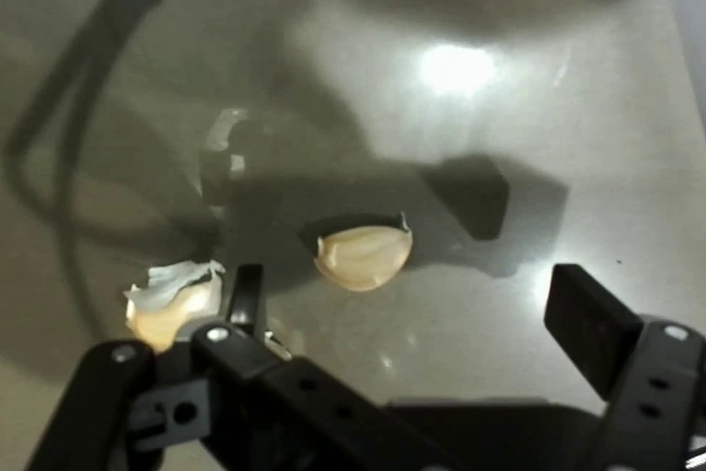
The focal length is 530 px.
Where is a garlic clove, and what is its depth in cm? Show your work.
Location: (363, 253)
Edge pixels: (319, 271), (412, 244)
Size in the image = sqrt((412 - 319)^2 + (271 - 244)^2) = 97 px
True size ≈ 3.1 cm
Depth = focal length * true size / size in the image = 530 * 3.1 / 97 = 16.9 cm
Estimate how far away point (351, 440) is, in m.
0.08
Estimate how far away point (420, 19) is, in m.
0.15
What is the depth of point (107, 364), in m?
0.10
